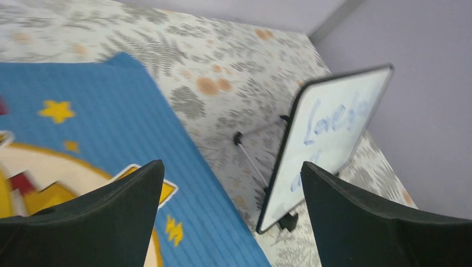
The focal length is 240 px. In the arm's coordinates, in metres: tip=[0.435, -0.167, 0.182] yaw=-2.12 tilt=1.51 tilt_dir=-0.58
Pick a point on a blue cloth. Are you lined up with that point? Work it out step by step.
Blue cloth: pixel (122, 124)
Going straight down, the gripper lands at: (153, 229)
Error right in the image ≈ -0.066 m
Error up in the image ≈ 0.110 m
Image right, in the arm's axes = (cos(yaw), sin(yaw)) = (cos(-2.12), sin(-2.12)) = (-0.522, -0.853)
Image up, in the arm's axes = (-sin(yaw), cos(yaw)) = (0.853, -0.522)
Move = error right · image right + error up · image up = -0.066 · (-0.522, -0.853) + 0.110 · (0.853, -0.522) = (0.128, -0.001) m
Goal = tip + move = (0.435, -0.167) + (0.128, -0.001) = (0.563, -0.168) m
Distance to move = √(0.128² + (-0.001)²) = 0.128 m
Lined up (within 0.02 m)? 0.128 ≥ 0.02, so no
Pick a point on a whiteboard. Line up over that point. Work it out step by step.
Whiteboard: pixel (337, 100)
Going straight down, the gripper lands at: (153, 229)
Error right in the image ≈ 0.144 m
Error up in the image ≈ 0.133 m
Image right, in the arm's axes = (cos(yaw), sin(yaw)) = (cos(-2.12), sin(-2.12)) = (-0.522, -0.853)
Image up, in the arm's axes = (-sin(yaw), cos(yaw)) = (0.853, -0.522)
Move = error right · image right + error up · image up = 0.144 · (-0.522, -0.853) + 0.133 · (0.853, -0.522) = (0.038, -0.192) m
Goal = tip + move = (0.435, -0.167) + (0.038, -0.192) = (0.473, -0.359) m
Distance to move = √(0.038² + (-0.192)²) = 0.196 m
Lined up to begin with (within 0.02 m)? 0.196 ≥ 0.02, so no
